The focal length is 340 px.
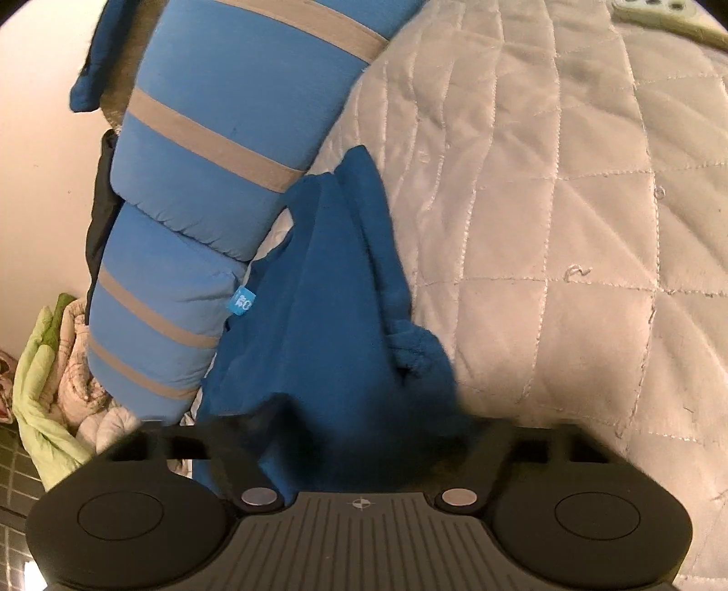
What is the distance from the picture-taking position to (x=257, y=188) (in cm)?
43.8

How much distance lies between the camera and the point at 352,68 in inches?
12.88

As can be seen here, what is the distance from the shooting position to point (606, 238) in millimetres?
97

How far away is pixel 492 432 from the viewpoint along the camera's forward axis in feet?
0.261

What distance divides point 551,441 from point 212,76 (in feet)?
1.587

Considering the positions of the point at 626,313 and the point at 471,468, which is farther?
the point at 626,313

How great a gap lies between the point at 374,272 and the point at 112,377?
81.5 cm

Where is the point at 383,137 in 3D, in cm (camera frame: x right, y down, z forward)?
(1.9, -15.7, 26.7)

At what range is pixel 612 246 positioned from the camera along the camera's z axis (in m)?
0.095

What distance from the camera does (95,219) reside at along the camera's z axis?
53.0 centimetres

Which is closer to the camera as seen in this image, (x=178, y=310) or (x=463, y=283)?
(x=463, y=283)

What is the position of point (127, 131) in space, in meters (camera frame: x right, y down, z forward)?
(-0.367, -0.293, 0.381)

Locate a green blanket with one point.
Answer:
(41,355)

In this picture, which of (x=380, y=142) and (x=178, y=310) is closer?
(x=380, y=142)

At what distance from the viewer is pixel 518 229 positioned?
12.9 centimetres

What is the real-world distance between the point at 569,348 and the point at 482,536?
0.268ft

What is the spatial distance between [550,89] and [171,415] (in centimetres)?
93.1

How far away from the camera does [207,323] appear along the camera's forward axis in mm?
604
